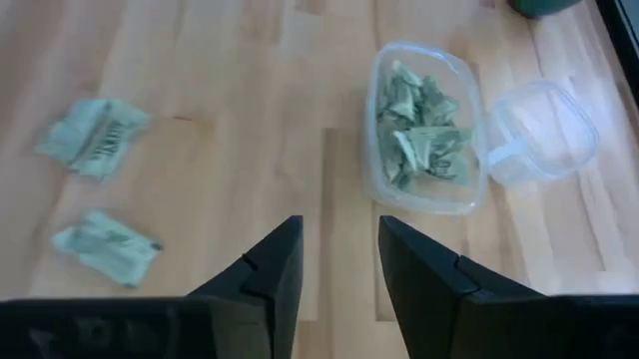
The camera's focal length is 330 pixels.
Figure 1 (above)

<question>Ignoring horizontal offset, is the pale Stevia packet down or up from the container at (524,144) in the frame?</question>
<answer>down</answer>
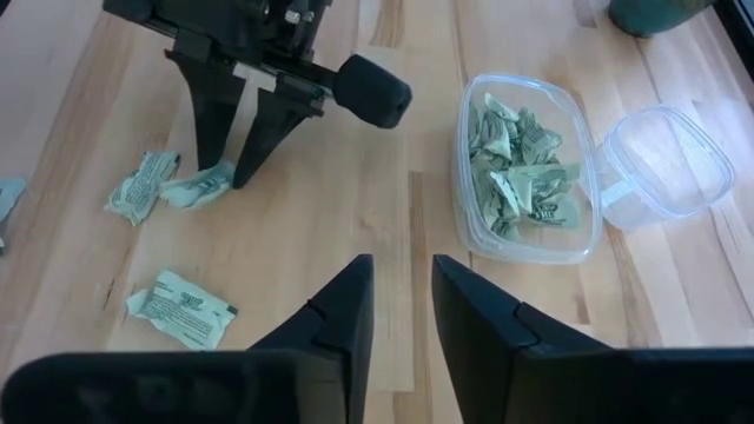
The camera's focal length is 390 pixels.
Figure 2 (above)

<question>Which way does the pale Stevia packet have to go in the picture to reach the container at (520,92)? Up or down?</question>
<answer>up</answer>
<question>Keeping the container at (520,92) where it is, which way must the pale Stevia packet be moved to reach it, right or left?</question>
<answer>right</answer>
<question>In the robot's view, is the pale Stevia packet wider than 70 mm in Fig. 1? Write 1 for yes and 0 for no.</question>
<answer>0</answer>
